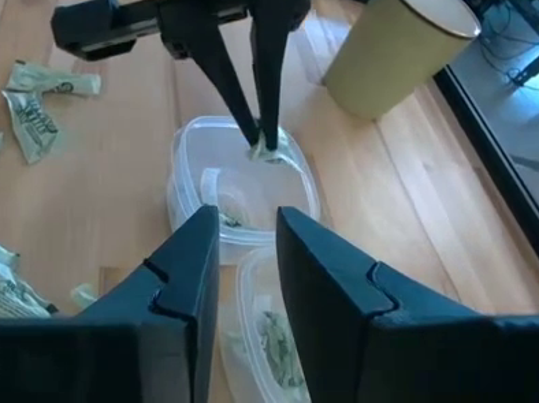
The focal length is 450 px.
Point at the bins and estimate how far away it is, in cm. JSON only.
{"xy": [396, 41], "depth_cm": 38.0}
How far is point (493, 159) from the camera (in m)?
0.471
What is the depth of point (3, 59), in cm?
31.6
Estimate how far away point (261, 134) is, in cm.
24.1
